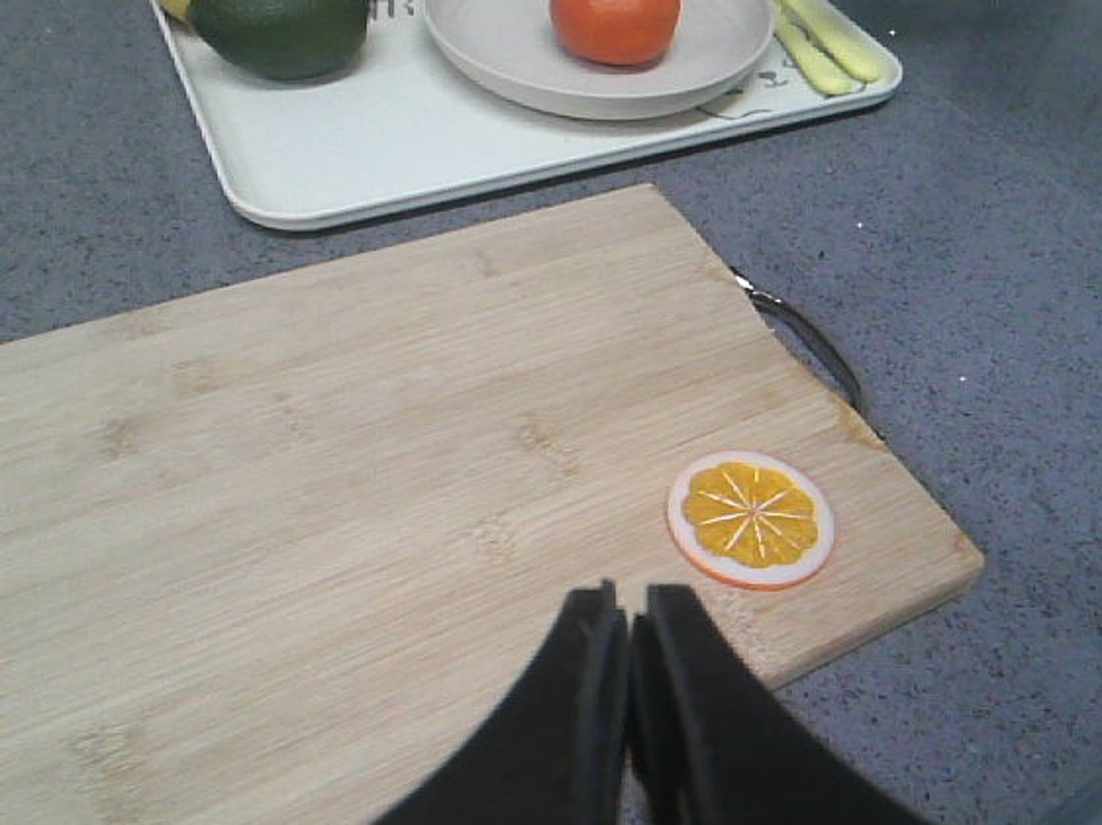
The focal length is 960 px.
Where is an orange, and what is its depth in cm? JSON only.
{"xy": [595, 40], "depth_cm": 51.3}
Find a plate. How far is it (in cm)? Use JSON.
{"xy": [499, 40], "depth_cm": 55.7}
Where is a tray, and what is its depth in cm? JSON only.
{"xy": [399, 136], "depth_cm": 48.7}
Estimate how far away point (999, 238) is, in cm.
47.7
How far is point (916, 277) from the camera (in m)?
0.453
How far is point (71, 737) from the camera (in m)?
0.267
